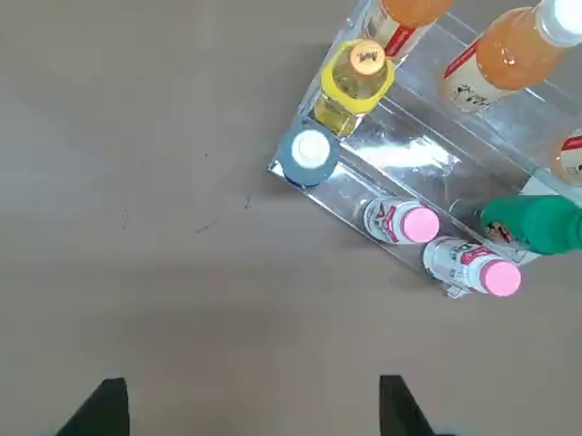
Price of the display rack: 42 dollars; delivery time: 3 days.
Which is at less depth: the point at [365, 346] or the point @ [310, 152]? Use a full sentence. Answer: Of the point @ [310, 152] and the point at [365, 346], the one nearer the lens is the point @ [310, 152].
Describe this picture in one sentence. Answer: Several colourful bottles stand in a clear plastic rack on a plain surface, seen from above with dark gripper fingers at the bottom edge.
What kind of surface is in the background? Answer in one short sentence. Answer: It is a plain, smooth, grey-brown surface with a few small marks.
Does the gap between the lens and the orange cap @ [368, 56] exceed 28cm? Answer: Yes.
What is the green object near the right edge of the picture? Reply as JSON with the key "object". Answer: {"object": "bottle"}
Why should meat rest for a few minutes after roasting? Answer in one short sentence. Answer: Resting helps the meat keep more of its juices when it is cut.
What's the depth to the green bottle @ [553, 228]? Use a full sentence. Answer: Along the camera's viewing axis, the green bottle @ [553, 228] is 43.2cm out.
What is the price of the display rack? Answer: 42 dollars
